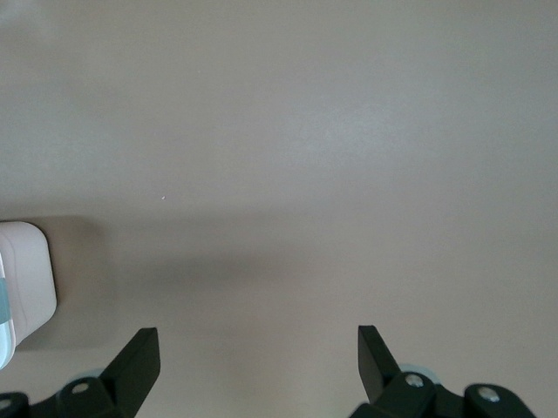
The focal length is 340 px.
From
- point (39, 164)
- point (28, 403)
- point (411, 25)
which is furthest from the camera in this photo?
point (39, 164)

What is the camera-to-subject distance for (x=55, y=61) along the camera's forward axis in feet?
1.884

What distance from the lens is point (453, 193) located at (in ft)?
1.894

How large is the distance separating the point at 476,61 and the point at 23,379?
3.331 ft

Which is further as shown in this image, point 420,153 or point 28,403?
point 420,153

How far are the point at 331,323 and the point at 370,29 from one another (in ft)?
1.680

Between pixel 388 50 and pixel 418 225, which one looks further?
pixel 418 225

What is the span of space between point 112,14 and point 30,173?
1.038ft

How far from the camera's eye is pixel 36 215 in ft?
2.012

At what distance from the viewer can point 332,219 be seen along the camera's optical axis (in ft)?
1.943

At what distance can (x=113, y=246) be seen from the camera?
616 millimetres

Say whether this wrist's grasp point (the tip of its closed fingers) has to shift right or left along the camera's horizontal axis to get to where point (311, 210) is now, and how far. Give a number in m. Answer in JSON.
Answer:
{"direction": "right", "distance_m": 0.064}

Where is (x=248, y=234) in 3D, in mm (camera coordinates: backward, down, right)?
(-602, 43, -59)

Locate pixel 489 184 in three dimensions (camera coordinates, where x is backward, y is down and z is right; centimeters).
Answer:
(-57.2, -4.5, 35.6)

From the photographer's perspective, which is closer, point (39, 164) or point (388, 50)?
point (388, 50)

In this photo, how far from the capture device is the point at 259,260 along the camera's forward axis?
608 millimetres

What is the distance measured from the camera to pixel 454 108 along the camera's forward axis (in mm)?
558

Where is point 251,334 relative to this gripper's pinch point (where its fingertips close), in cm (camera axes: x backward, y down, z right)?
(-46.4, 17.3, -4.4)

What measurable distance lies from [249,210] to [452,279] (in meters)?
0.382

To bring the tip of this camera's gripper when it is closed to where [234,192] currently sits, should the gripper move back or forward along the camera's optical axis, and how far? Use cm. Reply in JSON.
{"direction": "forward", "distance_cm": 42.9}

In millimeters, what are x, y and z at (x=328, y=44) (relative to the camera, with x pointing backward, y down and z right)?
(-552, -273, 78)

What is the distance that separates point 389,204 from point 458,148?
0.147m

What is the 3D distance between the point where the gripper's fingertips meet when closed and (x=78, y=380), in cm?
7.8

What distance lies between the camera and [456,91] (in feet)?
1.818

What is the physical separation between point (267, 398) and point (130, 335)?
0.946ft

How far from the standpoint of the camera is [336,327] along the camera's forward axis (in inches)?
24.39

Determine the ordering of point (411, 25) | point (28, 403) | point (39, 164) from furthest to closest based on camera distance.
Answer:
1. point (39, 164)
2. point (411, 25)
3. point (28, 403)
